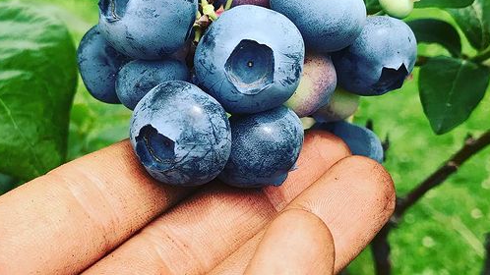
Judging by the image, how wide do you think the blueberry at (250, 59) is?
2.0 cm

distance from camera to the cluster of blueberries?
Around 19.8 cm.

